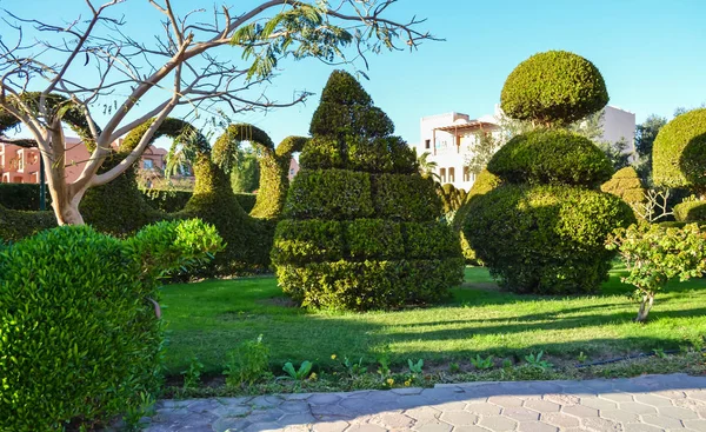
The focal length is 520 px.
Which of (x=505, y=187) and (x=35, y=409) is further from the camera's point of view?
(x=505, y=187)

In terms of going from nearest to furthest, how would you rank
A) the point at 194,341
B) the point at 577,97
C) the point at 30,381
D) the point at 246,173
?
the point at 30,381 → the point at 194,341 → the point at 577,97 → the point at 246,173

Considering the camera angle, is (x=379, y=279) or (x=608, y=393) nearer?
(x=608, y=393)

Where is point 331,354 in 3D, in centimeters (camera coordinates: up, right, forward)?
(-138, -22, 523)

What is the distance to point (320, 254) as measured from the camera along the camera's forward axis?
8086 millimetres

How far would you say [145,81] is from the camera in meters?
6.67

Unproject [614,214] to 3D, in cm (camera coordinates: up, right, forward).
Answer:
(2, 455, 911)

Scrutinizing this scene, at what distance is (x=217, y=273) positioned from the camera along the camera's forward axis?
12.9 meters

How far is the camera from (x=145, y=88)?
274 inches

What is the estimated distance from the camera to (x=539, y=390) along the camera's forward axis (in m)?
4.27

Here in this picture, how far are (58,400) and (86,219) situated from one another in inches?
335

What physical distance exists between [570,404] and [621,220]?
20.4ft

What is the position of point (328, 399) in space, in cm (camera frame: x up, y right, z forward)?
(-143, -19, 408)

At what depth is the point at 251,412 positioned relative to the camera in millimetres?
3820

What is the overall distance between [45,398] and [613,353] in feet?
16.9

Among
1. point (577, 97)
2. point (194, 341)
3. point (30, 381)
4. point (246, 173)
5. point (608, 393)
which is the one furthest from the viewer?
point (246, 173)

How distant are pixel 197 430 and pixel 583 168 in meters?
8.25

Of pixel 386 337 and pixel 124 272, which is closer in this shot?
pixel 124 272

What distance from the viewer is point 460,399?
406 cm

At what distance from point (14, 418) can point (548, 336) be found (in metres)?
5.21

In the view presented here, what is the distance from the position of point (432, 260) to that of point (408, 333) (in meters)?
2.35

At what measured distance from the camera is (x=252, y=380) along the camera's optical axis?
14.5 feet

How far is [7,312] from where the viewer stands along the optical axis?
9.80 ft
